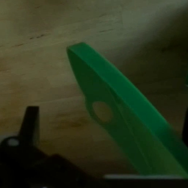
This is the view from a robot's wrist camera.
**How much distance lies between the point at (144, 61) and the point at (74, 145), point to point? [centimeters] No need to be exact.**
21 centimeters

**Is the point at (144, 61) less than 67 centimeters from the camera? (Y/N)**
Y

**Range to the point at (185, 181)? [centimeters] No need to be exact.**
10 centimeters

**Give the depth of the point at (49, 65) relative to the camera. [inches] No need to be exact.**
13 inches

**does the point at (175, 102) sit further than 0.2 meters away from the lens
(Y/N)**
Y

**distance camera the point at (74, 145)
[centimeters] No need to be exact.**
47 centimeters

